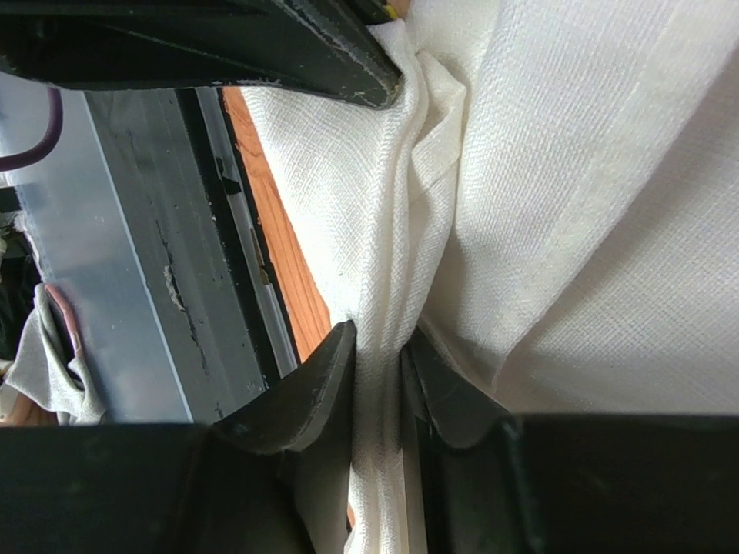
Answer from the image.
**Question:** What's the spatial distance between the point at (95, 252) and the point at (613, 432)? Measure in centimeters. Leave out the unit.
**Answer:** 45.0

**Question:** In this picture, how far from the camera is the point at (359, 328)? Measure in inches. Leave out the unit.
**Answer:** 4.9

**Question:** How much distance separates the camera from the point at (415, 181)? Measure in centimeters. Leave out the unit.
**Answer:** 12.3

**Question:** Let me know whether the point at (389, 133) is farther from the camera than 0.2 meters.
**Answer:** nope

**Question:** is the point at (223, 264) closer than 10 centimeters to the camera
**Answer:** nope

